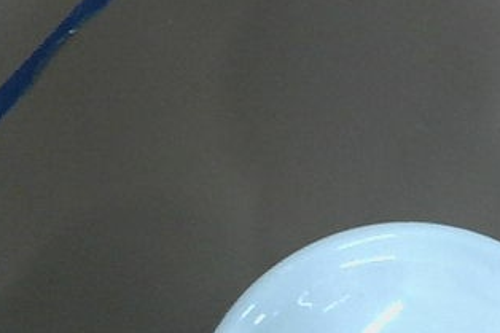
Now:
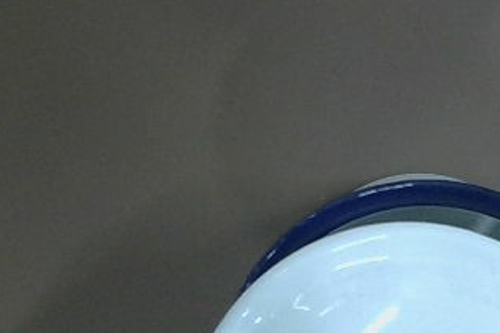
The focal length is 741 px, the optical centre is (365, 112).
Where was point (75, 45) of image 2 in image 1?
[111, 125]
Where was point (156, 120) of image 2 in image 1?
[184, 197]
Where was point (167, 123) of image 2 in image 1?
[194, 201]
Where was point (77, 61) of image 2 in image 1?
[112, 140]
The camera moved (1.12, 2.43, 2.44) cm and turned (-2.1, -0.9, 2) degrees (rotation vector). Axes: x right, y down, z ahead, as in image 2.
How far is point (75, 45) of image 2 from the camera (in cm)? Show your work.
Same point in image 1: (111, 125)
Lens distortion: small
With the camera's turn undone = (111, 125) rotated by (2.1, 0.9, -2) degrees = (124, 106)
Disparity in y = 106 - 45 = 61 px
Pixels from centre = 106 - 112 = -6 px
Depth = (focal length * move down - pixels from centre * move ahead) / disparity = (741 * 2.43 - (-6) * 2.44) / 61 = (1800.63 - (-14.64)) / 61 = 1815.27 / 61 = 29.8 cm
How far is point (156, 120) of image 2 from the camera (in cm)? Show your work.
Same point in image 1: (184, 197)
Lens distortion: small
With the camera's turn undone = (184, 197) rotated by (2.1, 0.9, -2) degrees = (200, 175)
Disparity in y = 175 - 120 = 55 px
Pixels from centre = 175 - 112 = 63 px
Depth = (focal length * move down - pixels from centre * move ahead) / disparity = (741 * 2.43 - 63 * 2.44) / 55 = (1800.63 - 153.72) / 55 = 1646.91 / 55 = 29.9 cm
